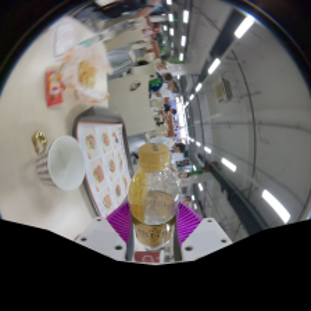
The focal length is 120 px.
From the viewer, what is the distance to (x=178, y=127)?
7136 mm

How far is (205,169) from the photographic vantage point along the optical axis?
21.527 ft

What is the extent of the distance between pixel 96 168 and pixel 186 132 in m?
7.349

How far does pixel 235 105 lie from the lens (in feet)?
11.301

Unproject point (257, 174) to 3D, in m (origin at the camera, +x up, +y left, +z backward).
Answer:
(-0.635, -3.311, -2.851)

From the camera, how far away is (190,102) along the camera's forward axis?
6669mm

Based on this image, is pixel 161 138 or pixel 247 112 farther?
pixel 247 112

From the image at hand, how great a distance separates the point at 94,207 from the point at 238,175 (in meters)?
5.232

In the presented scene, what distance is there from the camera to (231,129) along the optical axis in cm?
417.1

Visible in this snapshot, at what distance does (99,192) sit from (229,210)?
5903 millimetres

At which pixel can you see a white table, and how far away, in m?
(84, 105), 0.253 m

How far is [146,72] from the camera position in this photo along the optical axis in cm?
162.1

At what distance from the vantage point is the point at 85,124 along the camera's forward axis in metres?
0.258

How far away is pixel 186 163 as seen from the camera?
23.830ft

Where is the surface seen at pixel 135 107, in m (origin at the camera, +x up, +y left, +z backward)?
(0.253, 0.112, -0.611)

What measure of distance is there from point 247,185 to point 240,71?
4.007 metres

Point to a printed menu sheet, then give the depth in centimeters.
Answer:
[107,157], 35.3 centimeters

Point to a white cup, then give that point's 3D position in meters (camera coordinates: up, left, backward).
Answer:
(61, 161), at (-0.010, 0.137, -0.136)

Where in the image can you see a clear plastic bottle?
(154, 187)

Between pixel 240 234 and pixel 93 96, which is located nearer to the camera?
pixel 93 96

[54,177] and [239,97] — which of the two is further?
[239,97]

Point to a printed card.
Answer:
[56,88]
